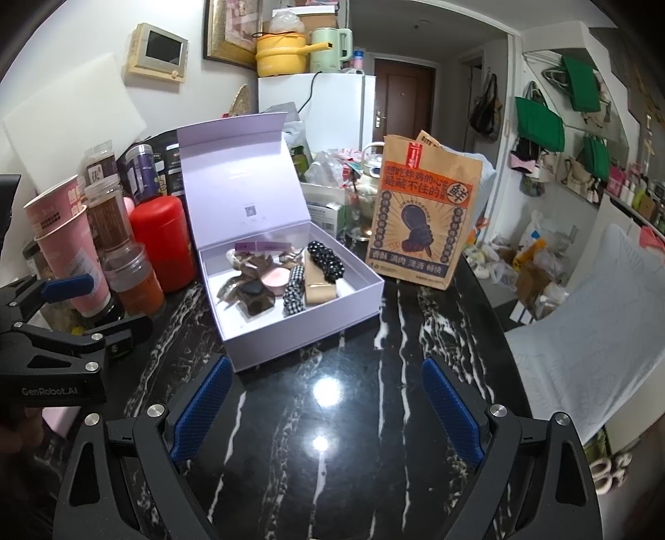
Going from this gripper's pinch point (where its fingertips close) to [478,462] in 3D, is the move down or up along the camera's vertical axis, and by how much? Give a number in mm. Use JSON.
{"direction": "down", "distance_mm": 19}

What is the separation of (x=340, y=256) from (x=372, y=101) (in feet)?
2.874

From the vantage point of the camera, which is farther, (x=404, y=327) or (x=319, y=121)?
(x=319, y=121)

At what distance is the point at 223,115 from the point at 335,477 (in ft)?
3.691

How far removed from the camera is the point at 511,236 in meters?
1.776

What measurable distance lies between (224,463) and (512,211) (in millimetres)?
2319

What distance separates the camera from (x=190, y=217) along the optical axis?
39.8 cm

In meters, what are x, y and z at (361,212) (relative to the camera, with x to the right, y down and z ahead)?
(0.078, -0.164, 0.569)

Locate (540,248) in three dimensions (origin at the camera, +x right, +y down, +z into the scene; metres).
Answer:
(1.611, -0.268, 1.427)

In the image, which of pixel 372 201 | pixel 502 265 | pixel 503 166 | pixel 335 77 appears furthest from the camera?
pixel 502 265

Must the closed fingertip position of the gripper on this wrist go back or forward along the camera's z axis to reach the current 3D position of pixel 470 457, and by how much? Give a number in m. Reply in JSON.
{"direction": "back", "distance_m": 0.069}

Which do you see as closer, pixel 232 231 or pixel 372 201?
pixel 232 231

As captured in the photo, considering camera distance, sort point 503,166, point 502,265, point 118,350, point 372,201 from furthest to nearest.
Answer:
point 502,265, point 503,166, point 372,201, point 118,350

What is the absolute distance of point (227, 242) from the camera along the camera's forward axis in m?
0.424

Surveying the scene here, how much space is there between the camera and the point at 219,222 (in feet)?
1.376

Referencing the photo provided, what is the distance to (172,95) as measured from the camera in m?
0.484

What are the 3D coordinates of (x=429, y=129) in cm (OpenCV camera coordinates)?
(152.7, -229.2, 309.5)

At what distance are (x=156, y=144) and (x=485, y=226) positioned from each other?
85.90 inches

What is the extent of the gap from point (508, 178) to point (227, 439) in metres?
2.201

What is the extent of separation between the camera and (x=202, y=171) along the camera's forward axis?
411 mm

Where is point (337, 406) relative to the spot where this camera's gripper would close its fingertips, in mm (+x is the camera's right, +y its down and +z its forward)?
(10, 100, 131)

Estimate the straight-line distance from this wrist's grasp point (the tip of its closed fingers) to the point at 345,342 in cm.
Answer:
20.9

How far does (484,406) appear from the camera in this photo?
72 millimetres

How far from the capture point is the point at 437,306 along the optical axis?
0.391 meters

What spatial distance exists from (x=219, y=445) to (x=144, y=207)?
37.0cm

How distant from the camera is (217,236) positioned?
41.7 cm

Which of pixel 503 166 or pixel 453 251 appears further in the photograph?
pixel 503 166
